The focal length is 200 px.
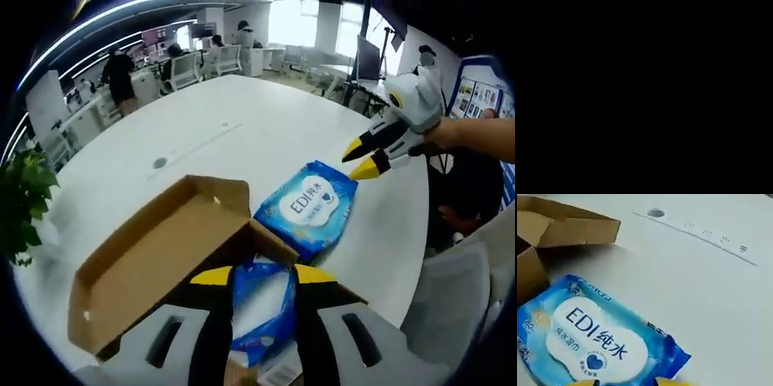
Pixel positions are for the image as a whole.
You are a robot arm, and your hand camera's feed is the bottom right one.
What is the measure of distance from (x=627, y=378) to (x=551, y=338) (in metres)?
0.09

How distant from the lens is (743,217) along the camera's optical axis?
47.1 centimetres

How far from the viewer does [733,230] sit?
0.41m

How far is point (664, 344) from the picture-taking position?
0.18 meters

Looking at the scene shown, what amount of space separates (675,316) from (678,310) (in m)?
0.01

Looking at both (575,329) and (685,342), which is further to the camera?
(685,342)

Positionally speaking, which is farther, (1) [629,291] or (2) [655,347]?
(1) [629,291]

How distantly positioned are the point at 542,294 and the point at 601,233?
13.1cm

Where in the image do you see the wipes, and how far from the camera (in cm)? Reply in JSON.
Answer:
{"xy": [595, 353], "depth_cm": 17.1}

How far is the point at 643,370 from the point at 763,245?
39.0 cm

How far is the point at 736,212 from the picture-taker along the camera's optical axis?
0.49 meters

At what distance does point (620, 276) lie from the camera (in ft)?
0.95

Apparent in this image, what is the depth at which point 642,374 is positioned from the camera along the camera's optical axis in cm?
16.3

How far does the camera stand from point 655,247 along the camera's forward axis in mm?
344

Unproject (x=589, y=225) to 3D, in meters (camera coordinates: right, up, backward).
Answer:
(-0.073, 0.088, -0.245)

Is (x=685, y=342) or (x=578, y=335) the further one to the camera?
(x=685, y=342)

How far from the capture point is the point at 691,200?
51.5 cm

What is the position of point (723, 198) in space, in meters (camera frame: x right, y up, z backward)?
(0.261, 0.294, -0.553)
